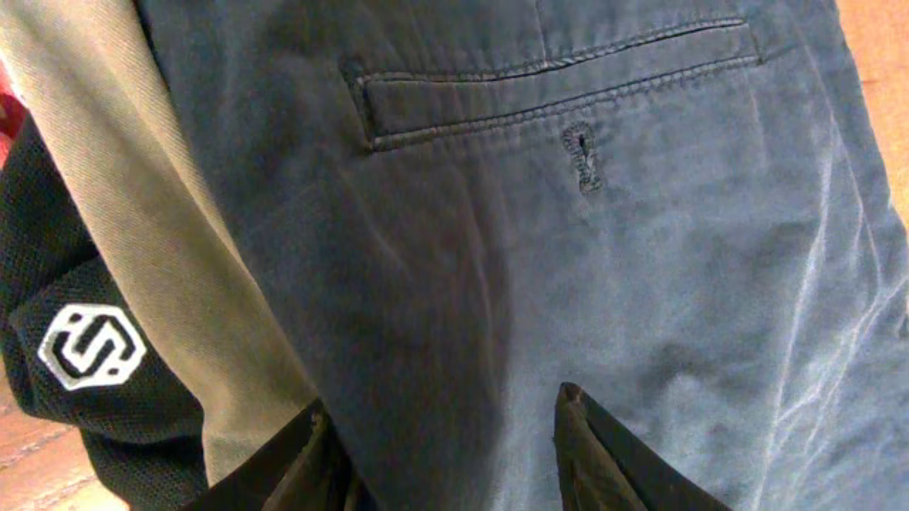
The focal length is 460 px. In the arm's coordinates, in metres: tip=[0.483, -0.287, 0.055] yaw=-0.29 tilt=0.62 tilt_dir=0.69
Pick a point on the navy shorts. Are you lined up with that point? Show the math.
Navy shorts: at (540, 256)
Where the gripper would land if it went straight down: (432, 410)
Offset right in the picture ≈ 0.032 m
Offset up in the picture ≈ 0.037 m
Picture right, in the arm's axes = (cos(yaw), sin(yaw)) = (cos(-0.29), sin(-0.29)) = (0.958, -0.286)
Picture up, in the arm's axes = (-sin(yaw), cos(yaw)) = (0.286, 0.958)
Move = offset right × picture right + offset up × picture up = 0.032 × (0.958, -0.286) + 0.037 × (0.286, 0.958) = (0.041, 0.026) m
Goal = tip + move = (0.483, -0.287) + (0.041, 0.026) = (0.524, -0.261) m
Length of the move = √(0.041² + 0.026²) = 0.049 m
Lined up (within 0.02 m)? 0.049 ≥ 0.02, so no
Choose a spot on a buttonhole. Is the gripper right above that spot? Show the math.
Buttonhole: at (583, 158)
Where the gripper would land if it went straight down: (432, 410)
Offset right in the picture ≈ 0.043 m
Offset up in the picture ≈ 0.064 m
Picture right, in the arm's axes = (cos(yaw), sin(yaw)) = (cos(-0.29), sin(-0.29)) = (0.958, -0.286)
Picture up, in the arm's axes = (-sin(yaw), cos(yaw)) = (0.286, 0.958)
Move = offset right × picture right + offset up × picture up = 0.043 × (0.958, -0.286) + 0.064 × (0.286, 0.958) = (0.059, 0.049) m
Goal = tip + move = (0.483, -0.287) + (0.059, 0.049) = (0.542, -0.238) m
Length of the move = √(0.059² + 0.049²) = 0.077 m
Lined up (within 0.02 m)? 0.077 ≥ 0.02, so no
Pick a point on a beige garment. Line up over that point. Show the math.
Beige garment: at (85, 171)
Where the gripper would land if it went straight down: (432, 410)
Offset right in the picture ≈ -0.070 m
Offset up in the picture ≈ 0.049 m
Picture right, in the arm's axes = (cos(yaw), sin(yaw)) = (cos(-0.29), sin(-0.29)) = (0.958, -0.286)
Picture up, in the arm's axes = (-sin(yaw), cos(yaw)) = (0.286, 0.958)
Move = offset right × picture right + offset up × picture up = -0.070 × (0.958, -0.286) + 0.049 × (0.286, 0.958) = (-0.053, 0.067) m
Goal = tip + move = (0.483, -0.287) + (-0.053, 0.067) = (0.430, -0.220) m
Length of the move = √((-0.053)² + 0.067²) = 0.085 m
Lined up to begin with (within 0.02 m)? 0.085 ≥ 0.02, so no
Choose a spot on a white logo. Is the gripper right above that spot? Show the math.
White logo: at (85, 348)
Where the gripper would land if it went straight down: (432, 410)
Offset right in the picture ≈ -0.071 m
Offset up in the picture ≈ 0.014 m
Picture right, in the arm's axes = (cos(yaw), sin(yaw)) = (cos(-0.29), sin(-0.29)) = (0.958, -0.286)
Picture up, in the arm's axes = (-sin(yaw), cos(yaw)) = (0.286, 0.958)
Move = offset right × picture right + offset up × picture up = -0.071 × (0.958, -0.286) + 0.014 × (0.286, 0.958) = (-0.064, 0.034) m
Goal = tip + move = (0.483, -0.287) + (-0.064, 0.034) = (0.419, -0.253) m
Length of the move = √((-0.064)² + 0.034²) = 0.072 m
Lined up (within 0.02 m)? 0.072 ≥ 0.02, so no
